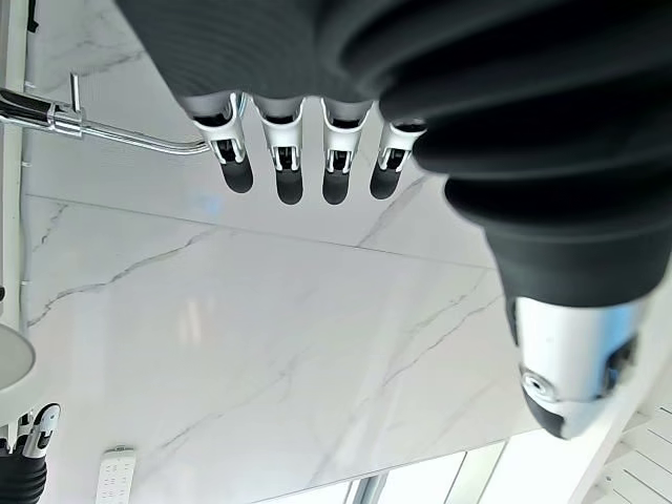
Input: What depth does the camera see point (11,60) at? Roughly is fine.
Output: 36 cm
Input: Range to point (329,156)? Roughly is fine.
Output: 15 cm
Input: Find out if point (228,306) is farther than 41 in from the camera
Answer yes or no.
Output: no
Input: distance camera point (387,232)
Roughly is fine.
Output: 72 cm
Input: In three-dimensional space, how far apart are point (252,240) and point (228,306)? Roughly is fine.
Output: 13 cm
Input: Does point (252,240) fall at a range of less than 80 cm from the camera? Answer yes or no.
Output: yes
